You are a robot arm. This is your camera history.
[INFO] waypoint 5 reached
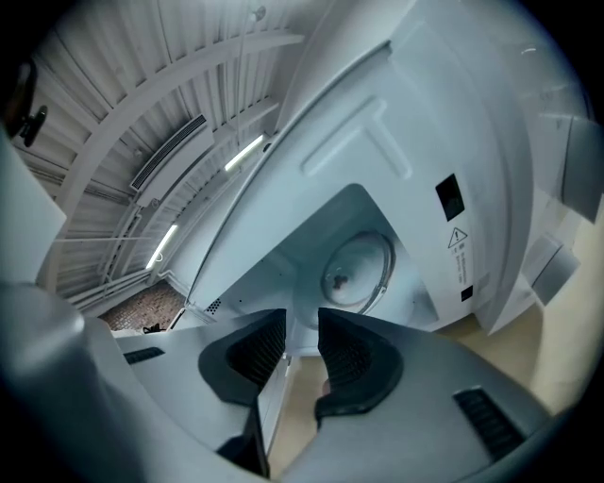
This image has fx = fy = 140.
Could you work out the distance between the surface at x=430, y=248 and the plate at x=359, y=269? 221 mm
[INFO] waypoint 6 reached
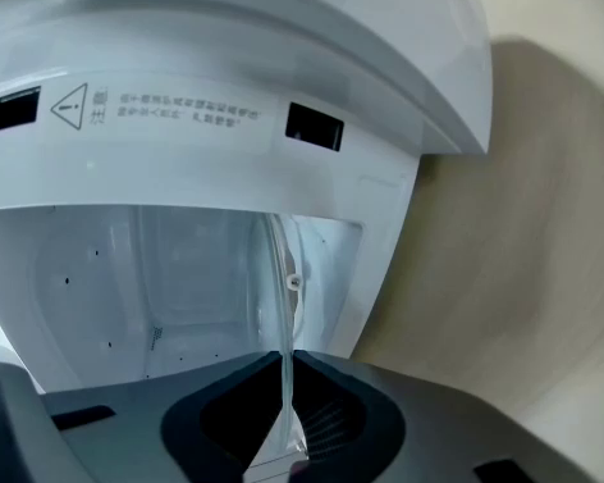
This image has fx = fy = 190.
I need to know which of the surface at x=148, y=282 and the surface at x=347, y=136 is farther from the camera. the surface at x=148, y=282
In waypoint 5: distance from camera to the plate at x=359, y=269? 271 mm
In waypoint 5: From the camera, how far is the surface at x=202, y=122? 1467 mm
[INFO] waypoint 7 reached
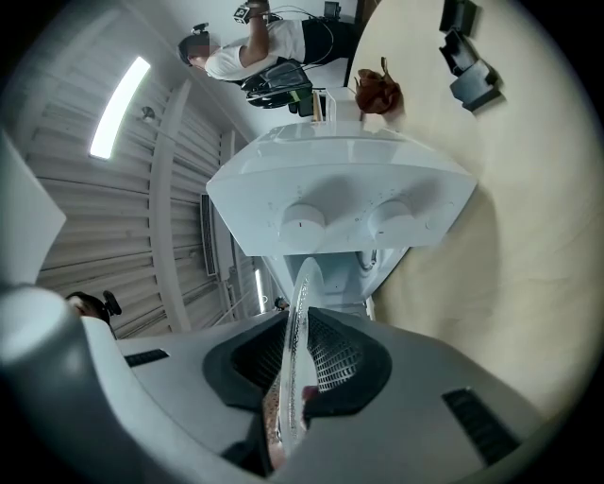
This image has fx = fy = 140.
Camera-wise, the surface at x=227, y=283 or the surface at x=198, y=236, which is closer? the surface at x=198, y=236
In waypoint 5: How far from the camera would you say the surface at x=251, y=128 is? 2838 mm
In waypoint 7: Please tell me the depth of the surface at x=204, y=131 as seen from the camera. 2241 mm
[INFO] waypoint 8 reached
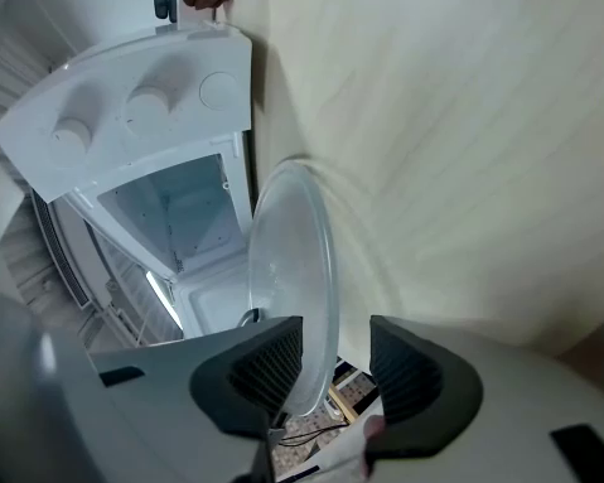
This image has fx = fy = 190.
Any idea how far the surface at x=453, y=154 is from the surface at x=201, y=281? 502 mm
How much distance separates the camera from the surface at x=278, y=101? 150 mm
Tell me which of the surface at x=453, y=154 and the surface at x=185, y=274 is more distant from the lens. the surface at x=185, y=274
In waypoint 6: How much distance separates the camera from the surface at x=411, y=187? 97 mm
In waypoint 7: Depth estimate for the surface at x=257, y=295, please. 4046 mm
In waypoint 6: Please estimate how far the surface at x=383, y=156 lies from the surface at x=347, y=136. 22 mm
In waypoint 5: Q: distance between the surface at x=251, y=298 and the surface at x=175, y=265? 4434 mm
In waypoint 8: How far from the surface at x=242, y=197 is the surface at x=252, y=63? 211 mm
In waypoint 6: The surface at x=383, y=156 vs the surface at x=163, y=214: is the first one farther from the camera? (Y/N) N
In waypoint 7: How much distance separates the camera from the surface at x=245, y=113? 2326 mm
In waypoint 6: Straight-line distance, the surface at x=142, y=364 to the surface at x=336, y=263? 328 mm
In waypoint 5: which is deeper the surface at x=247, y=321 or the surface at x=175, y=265 the surface at x=175, y=265
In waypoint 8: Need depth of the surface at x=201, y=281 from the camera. 438 mm
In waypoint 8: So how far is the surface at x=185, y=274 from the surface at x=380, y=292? 457 mm
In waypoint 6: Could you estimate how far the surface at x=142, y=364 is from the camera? 206 mm
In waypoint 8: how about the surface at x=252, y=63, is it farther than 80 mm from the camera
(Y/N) Y
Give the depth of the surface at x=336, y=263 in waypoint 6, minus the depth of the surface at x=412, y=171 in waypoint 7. 44 mm
